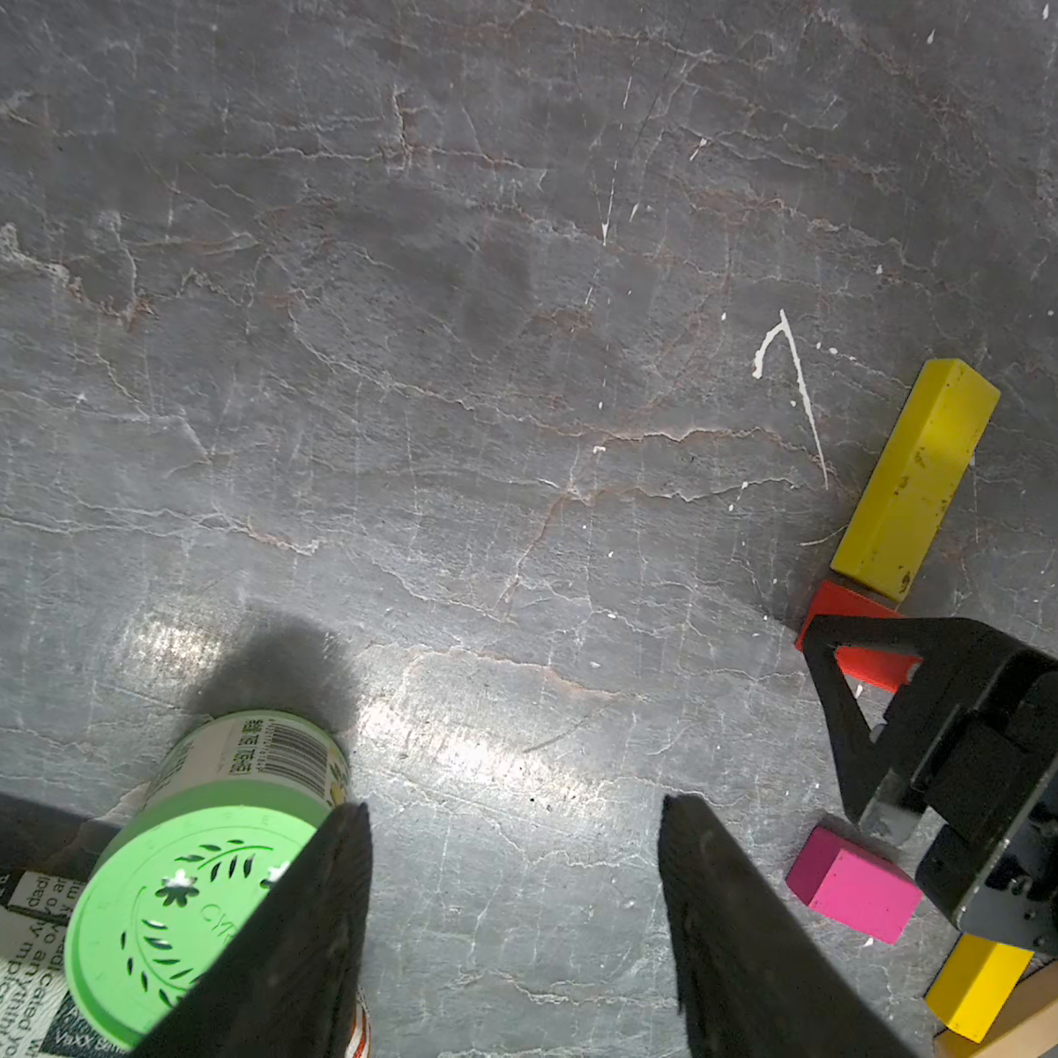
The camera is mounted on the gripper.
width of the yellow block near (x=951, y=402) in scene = 32 millimetres
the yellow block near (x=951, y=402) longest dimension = 89 millimetres
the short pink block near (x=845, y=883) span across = 32 millimetres
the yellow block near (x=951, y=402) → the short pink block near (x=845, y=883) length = 193 millimetres
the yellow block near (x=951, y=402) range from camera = 230 millimetres
